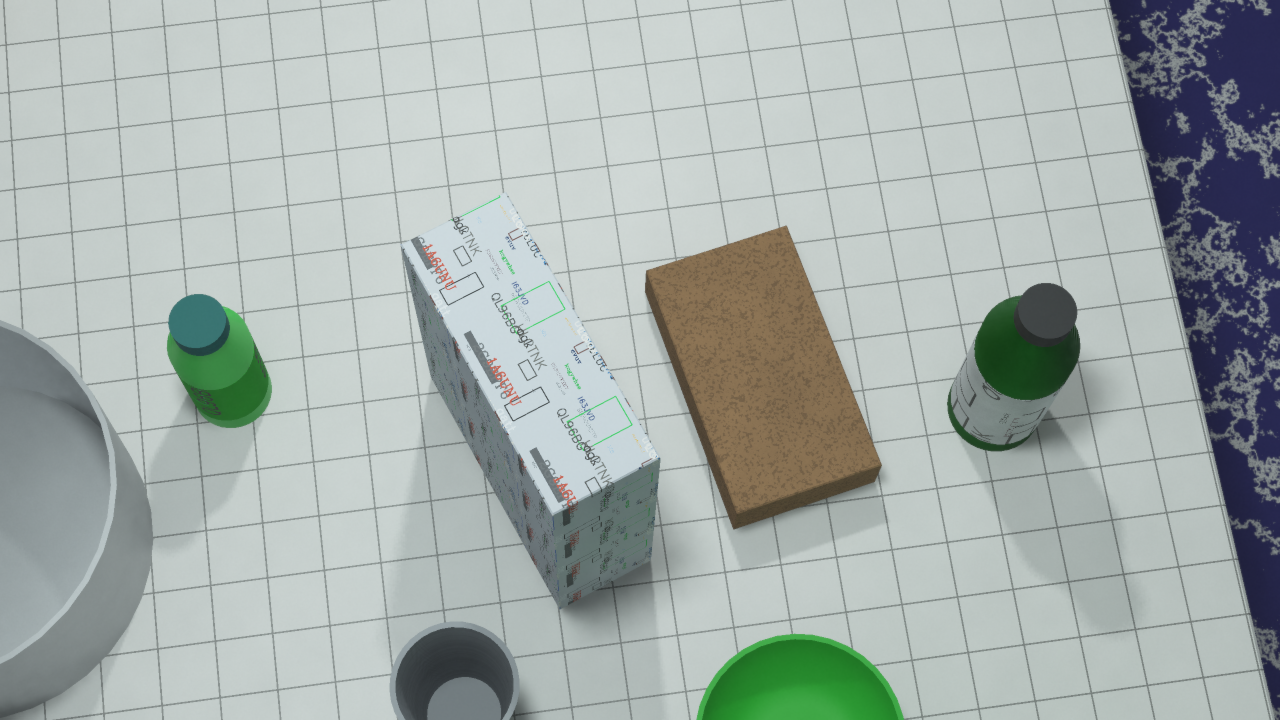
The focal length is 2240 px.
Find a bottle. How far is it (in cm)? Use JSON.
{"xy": [1015, 368], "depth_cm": 115.9}
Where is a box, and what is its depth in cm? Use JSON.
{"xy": [534, 399], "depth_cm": 106.3}
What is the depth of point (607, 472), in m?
1.052
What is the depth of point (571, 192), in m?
1.323
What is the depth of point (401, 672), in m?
1.148
